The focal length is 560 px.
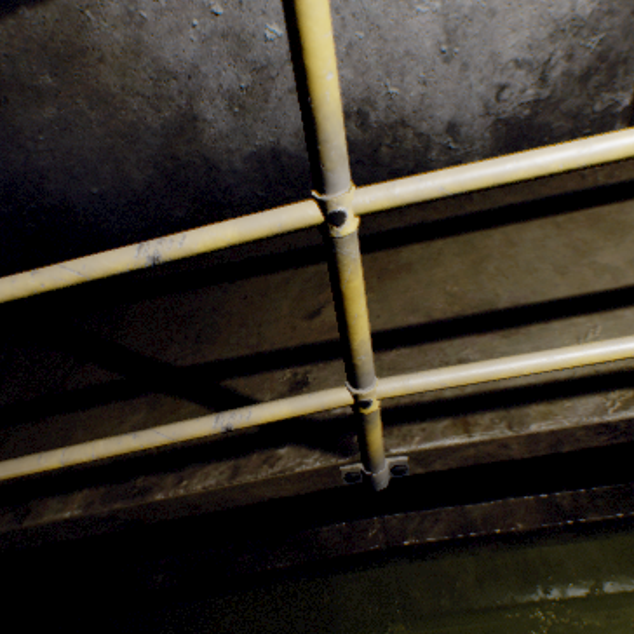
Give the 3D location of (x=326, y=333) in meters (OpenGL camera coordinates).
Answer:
(0.02, -0.06, -1.80)

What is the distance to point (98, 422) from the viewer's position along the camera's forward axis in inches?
65.0

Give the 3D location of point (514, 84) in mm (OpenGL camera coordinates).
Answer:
(736, 873, -2300)

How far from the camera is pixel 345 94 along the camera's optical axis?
2240mm

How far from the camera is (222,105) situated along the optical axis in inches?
86.0

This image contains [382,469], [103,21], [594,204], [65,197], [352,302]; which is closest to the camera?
[352,302]

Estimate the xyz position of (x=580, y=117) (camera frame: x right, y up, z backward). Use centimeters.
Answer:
(103, 78, -242)

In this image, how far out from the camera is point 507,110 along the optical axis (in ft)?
7.74

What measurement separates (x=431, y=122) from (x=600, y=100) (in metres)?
0.65

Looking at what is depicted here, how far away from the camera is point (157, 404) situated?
5.48ft

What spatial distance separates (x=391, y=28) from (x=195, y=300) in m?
1.19

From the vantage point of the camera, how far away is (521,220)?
210 centimetres

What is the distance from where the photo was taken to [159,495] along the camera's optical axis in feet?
4.63

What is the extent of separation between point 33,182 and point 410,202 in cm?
187

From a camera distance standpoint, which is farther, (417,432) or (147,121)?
(147,121)

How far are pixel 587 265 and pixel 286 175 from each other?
3.94ft

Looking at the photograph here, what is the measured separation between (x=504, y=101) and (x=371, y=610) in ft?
6.52

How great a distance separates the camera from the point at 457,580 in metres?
1.98

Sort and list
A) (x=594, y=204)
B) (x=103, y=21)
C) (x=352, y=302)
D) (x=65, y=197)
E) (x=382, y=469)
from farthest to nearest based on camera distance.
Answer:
1. (x=65, y=197)
2. (x=594, y=204)
3. (x=103, y=21)
4. (x=382, y=469)
5. (x=352, y=302)

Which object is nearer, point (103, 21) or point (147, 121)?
point (103, 21)

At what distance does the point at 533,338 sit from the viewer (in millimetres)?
1650

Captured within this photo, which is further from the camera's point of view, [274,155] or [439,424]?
[274,155]

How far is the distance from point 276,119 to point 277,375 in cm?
111
